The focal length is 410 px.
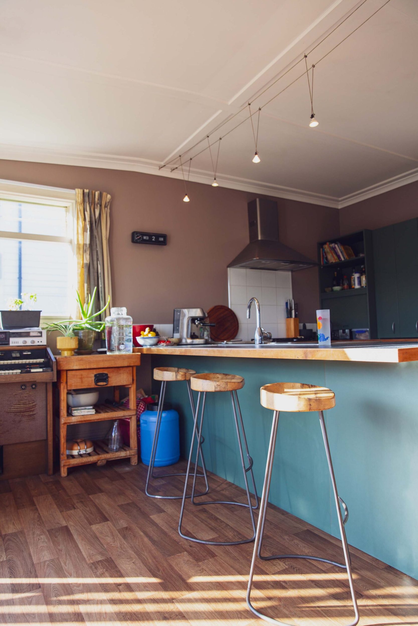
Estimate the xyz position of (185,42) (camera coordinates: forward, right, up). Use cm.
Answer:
(235, -14, 155)

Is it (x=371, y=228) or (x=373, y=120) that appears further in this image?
(x=371, y=228)

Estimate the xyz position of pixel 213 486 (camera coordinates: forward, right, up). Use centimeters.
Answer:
(258, 3, -109)

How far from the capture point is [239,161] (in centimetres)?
408

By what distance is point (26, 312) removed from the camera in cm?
306

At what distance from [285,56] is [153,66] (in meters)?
0.81

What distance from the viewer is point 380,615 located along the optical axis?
4.40 feet

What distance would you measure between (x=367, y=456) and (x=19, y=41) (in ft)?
9.20

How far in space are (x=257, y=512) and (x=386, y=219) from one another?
12.5ft

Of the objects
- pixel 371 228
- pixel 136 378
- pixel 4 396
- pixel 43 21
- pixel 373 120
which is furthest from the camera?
pixel 371 228

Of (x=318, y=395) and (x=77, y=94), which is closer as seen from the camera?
(x=318, y=395)

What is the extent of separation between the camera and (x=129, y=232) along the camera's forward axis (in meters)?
3.96

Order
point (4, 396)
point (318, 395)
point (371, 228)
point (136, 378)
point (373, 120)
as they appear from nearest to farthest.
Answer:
point (318, 395), point (4, 396), point (373, 120), point (136, 378), point (371, 228)

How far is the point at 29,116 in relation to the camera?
3092 millimetres

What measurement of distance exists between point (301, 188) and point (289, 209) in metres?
0.30

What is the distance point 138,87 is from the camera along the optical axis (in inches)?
109

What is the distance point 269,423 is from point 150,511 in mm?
803

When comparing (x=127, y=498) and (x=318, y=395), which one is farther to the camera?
(x=127, y=498)

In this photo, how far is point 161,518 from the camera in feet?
7.04

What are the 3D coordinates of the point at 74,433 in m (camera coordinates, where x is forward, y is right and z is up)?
(3.60, -1.18, -1.06)

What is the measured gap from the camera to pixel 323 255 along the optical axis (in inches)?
202

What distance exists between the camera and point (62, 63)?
2.52 metres

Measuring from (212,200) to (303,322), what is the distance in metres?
1.84
